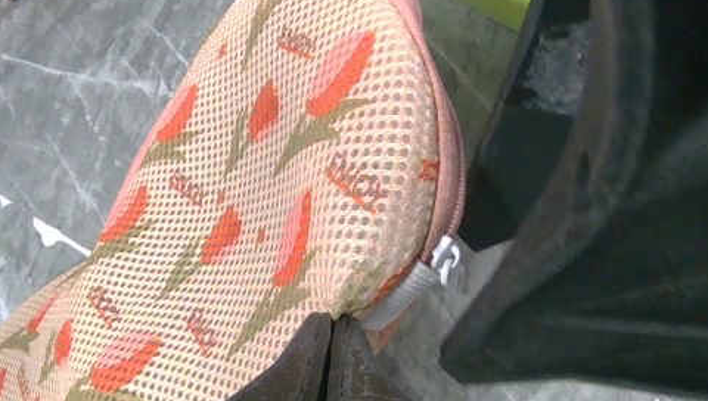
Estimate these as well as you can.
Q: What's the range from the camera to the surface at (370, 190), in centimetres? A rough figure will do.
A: 15 centimetres
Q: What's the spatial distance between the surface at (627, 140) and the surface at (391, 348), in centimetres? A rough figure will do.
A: 21 centimetres
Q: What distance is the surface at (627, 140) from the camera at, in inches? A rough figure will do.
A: 3 inches
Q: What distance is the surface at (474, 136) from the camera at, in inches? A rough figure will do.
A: 11 inches
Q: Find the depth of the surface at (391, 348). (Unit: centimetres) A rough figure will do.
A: 27 centimetres
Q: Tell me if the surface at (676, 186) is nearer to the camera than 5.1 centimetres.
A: no
